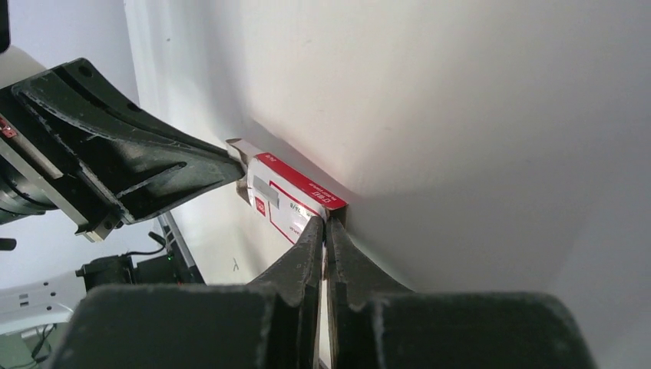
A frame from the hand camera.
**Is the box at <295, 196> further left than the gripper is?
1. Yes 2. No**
1

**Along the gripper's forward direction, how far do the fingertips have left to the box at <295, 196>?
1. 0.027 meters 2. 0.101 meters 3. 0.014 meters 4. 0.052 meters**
3

